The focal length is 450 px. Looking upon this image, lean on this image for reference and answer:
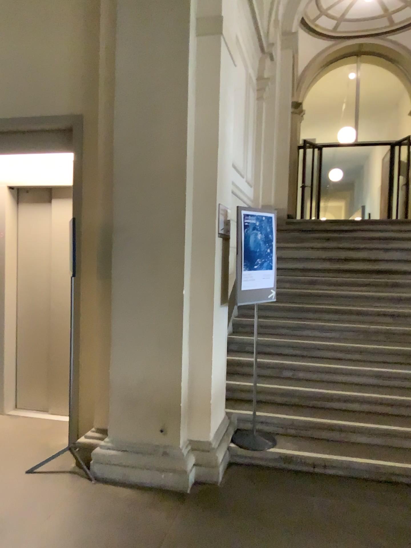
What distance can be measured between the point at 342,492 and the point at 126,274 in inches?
81.5

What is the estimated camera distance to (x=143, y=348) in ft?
10.4

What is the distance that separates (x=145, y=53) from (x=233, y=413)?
289 cm

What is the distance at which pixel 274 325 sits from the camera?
4875 mm

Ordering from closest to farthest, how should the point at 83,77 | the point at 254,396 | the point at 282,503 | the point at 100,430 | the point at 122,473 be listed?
1. the point at 282,503
2. the point at 122,473
3. the point at 100,430
4. the point at 83,77
5. the point at 254,396

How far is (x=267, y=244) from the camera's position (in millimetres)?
3645

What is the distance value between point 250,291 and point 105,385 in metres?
1.30

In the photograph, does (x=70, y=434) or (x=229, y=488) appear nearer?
(x=229, y=488)

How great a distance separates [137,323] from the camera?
3.17 m

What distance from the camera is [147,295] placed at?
10.3 feet

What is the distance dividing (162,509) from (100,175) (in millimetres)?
2358

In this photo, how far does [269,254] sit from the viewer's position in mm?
3650

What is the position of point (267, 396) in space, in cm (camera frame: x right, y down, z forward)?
(55, 112, 398)

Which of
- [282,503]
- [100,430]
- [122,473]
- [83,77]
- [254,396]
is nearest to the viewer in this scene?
[282,503]

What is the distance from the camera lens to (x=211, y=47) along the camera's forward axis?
3.16 metres

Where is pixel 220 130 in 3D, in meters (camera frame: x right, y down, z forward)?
(0.11, -0.96, 3.19)

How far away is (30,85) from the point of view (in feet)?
12.5

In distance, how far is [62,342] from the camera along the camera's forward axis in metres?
4.39

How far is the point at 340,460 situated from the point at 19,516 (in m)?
2.16

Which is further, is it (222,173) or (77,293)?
(77,293)

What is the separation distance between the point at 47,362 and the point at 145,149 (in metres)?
2.44

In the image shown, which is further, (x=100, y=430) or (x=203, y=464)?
(x=100, y=430)

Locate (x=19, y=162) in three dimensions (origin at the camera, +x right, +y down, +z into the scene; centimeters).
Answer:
(-175, -99, 429)
